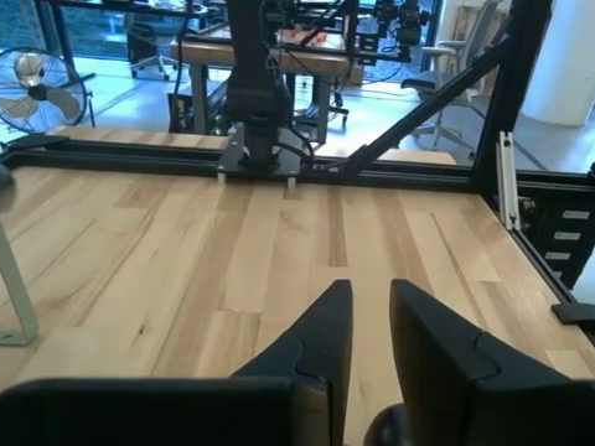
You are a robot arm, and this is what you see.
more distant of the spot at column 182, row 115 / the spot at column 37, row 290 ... the spot at column 182, row 115
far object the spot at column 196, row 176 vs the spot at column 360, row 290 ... the spot at column 196, row 176
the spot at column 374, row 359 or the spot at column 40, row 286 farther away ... the spot at column 40, row 286
